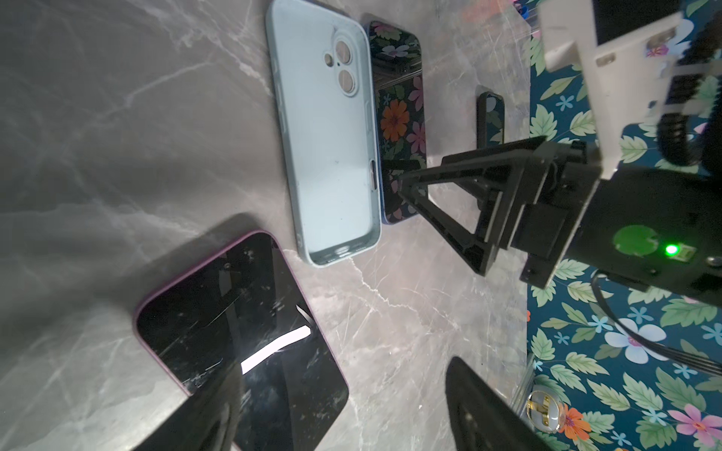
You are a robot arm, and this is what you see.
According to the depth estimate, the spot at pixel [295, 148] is 6.2 inches from the camera.
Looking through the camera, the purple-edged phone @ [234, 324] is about 5.1 inches away.
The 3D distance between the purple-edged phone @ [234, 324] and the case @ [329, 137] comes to 4.9 inches.
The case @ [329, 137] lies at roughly 6.9 inches from the camera.
